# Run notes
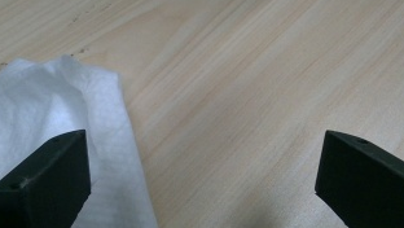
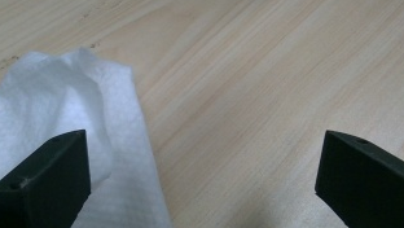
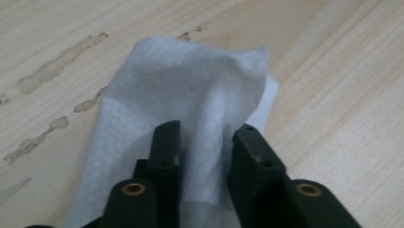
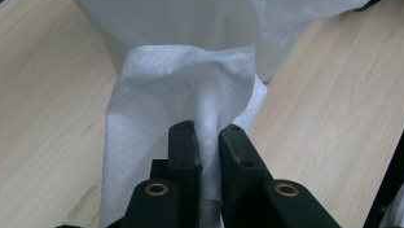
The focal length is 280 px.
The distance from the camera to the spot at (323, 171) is 36.2 cm.
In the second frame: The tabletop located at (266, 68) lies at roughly 16.4 cm from the camera.
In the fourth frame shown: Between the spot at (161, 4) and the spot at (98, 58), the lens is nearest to the spot at (161, 4).
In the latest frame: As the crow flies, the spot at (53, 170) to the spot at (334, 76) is 40.2 cm.
